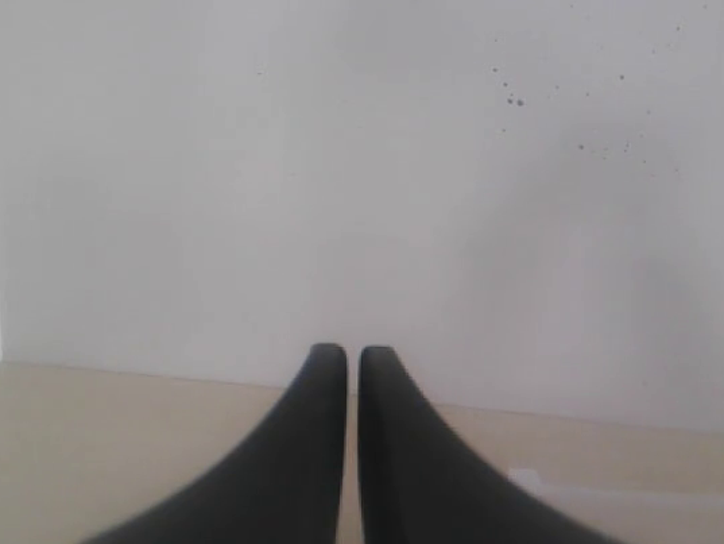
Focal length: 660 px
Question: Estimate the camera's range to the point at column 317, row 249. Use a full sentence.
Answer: The point at column 317, row 249 appears at a camera distance of 68.0 centimeters.

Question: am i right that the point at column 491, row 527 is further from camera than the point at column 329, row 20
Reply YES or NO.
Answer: NO

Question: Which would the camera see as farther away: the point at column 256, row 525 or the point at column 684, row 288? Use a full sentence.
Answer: Measured from the camera, the farther of the point at column 256, row 525 and the point at column 684, row 288 is the point at column 684, row 288.

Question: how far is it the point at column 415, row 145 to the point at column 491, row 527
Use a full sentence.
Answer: The segment joining the point at column 415, row 145 and the point at column 491, row 527 has a length of 58.9 centimeters.

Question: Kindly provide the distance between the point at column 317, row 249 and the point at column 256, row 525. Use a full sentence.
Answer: The actual distance between the point at column 317, row 249 and the point at column 256, row 525 is close to 62.0 centimeters.

